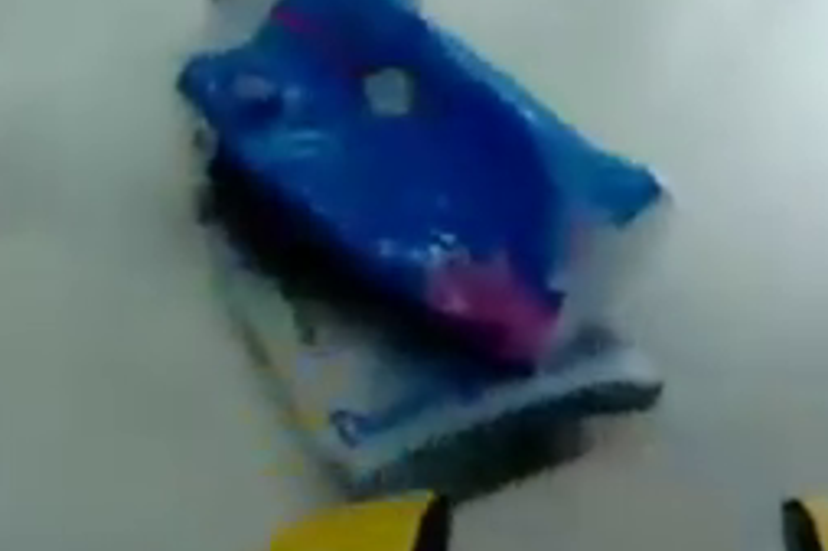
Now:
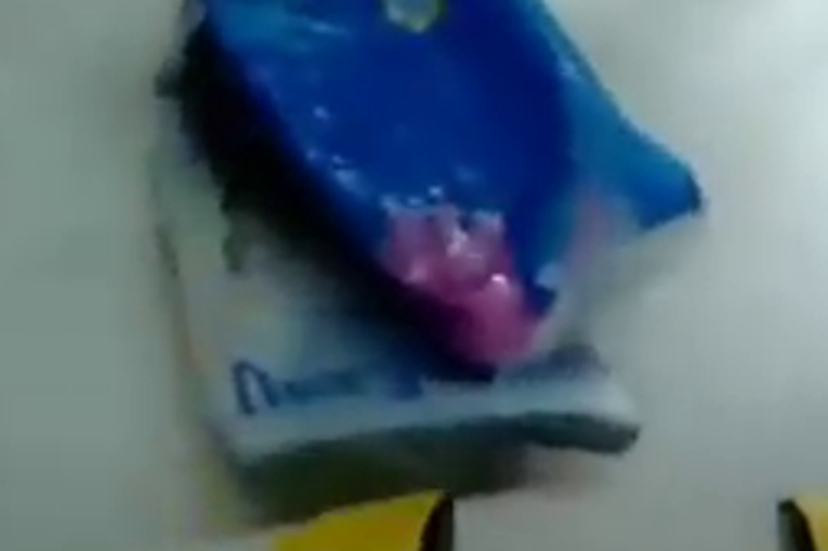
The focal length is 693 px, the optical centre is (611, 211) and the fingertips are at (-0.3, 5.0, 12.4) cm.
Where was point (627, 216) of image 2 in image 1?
[605, 221]
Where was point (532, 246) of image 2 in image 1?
[537, 261]
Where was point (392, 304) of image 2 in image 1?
[439, 334]
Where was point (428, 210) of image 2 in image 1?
[447, 255]
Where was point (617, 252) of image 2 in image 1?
[605, 250]
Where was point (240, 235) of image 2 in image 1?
[306, 315]
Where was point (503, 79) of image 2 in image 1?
[478, 135]
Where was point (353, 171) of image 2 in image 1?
[381, 240]
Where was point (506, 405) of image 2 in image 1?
[549, 389]
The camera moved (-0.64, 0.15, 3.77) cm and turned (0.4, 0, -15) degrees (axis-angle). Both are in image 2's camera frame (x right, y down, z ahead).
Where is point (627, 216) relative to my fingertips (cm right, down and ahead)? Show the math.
In image 1: (605, 221)
Lens distortion: small
Corrected for the turn = (605, 221) rotated by (-0.4, 0, 15) degrees = (602, 224)
Disparity in x = 602 - 627 = -25 px
Pixels from centre = 602 - 611 = -9 px
Depth = (focal length × move right - pixels from centre × move ahead) / disparity = (693 × (-0.64) - (-9) × 3.77) / (-25) = (-443.52 - (-33.93)) / (-25) = -409.59 / (-25) = 16.4 cm
Right of the camera = (x - centre x) × depth / focal length = (627 - 611) × 16.4 / 693 = 0.4 cm
Down from the camera = (y - centre y) × depth / focal length = (216 - 211) × 16.4 / 693 = 0.1 cm
Offset = (right, down, depth) - fingertips = (0.4, 0.1, 16.4) - (-0.3, 5.0, 12.4) = (0.7, -4.9, 4.0) cm
Between the fingers? no
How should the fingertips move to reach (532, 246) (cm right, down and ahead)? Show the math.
In image 1: (537, 261)
Lens distortion: small
Corrected for the turn = (537, 261) rotated by (-0.4, 0, 15) degrees = (526, 245)
Disparity in x = 526 - 532 = -6 px, too small to triangulate
Estimated depth ≈ 14.8 cm
Right of the camera = (x - centre x) × depth / focal length = (532 - 611) × 14.8 / 693 = -1.7 cm
Down from the camera = (y - centre y) × depth / focal length = (246 - 211) × 14.8 / 693 = 0.7 cm
Offset = (right, down, depth) - fingertips = (-1.7, 0.7, 14.8) - (-0.3, 5.0, 12.4) = (-1.4, -4.3, 2.4) cm
Between the fingers? no
